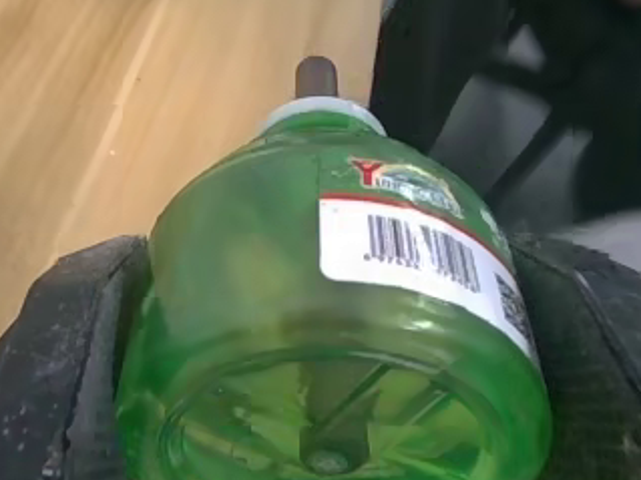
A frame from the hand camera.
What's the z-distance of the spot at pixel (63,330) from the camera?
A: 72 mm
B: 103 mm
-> A: 72 mm
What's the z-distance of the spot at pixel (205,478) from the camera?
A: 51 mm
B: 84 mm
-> B: 84 mm
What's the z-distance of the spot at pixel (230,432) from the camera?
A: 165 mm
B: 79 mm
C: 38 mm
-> B: 79 mm
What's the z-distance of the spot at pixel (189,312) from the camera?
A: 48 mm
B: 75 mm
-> B: 75 mm
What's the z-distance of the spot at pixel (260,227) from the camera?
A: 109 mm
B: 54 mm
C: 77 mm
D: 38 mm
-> C: 77 mm
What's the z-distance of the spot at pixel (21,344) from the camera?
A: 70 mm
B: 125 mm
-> A: 70 mm
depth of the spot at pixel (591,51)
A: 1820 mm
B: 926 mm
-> B: 926 mm
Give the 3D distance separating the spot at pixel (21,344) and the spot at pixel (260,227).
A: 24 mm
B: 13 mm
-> A: 24 mm
